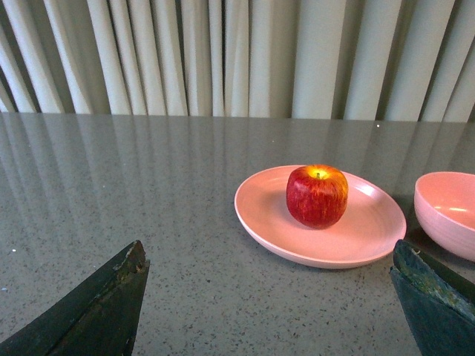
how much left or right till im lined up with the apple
right: 0.075 m
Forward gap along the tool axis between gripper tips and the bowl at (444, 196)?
around 0.232 m
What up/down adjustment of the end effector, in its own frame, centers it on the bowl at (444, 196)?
down: 0.130 m
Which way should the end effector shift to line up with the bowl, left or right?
right
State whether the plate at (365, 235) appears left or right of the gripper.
right
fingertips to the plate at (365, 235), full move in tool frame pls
right: 0.138 m, down: 0.152 m and forward: 0.184 m
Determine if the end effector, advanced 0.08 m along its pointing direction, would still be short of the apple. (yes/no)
yes
